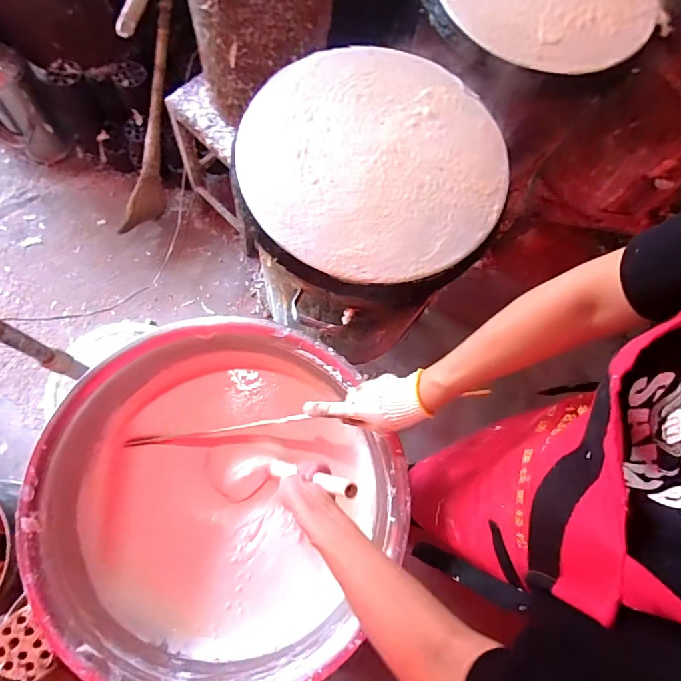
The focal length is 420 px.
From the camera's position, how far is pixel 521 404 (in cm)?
108.5

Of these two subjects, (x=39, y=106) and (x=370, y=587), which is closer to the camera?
(x=370, y=587)

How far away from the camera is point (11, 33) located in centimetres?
124.4

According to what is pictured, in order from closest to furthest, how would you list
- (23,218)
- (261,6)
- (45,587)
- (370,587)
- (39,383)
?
(370,587) < (45,587) < (261,6) < (39,383) < (23,218)

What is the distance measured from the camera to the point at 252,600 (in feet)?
2.057

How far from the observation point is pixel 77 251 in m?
1.401

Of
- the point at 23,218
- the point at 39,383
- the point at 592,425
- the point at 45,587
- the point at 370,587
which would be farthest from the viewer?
the point at 23,218

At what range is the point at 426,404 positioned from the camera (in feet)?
1.707

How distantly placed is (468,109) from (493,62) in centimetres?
13.1

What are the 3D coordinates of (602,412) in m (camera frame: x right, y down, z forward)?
(0.190, 0.054, 0.314)

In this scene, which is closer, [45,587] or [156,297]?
[45,587]

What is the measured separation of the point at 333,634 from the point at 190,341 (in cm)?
47.0

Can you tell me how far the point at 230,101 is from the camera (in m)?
0.979

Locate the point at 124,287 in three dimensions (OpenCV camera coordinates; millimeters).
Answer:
(-719, -171, 1374)

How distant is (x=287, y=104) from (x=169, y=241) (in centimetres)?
98.1

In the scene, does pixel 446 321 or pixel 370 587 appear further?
pixel 446 321

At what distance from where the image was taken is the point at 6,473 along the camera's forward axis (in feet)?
3.989

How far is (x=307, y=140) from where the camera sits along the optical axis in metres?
0.603

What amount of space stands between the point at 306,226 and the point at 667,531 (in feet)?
1.580

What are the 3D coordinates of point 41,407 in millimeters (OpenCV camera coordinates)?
(-925, 211, 1245)

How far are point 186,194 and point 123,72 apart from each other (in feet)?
1.221

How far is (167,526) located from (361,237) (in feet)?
1.833

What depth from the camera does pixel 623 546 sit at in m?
0.217
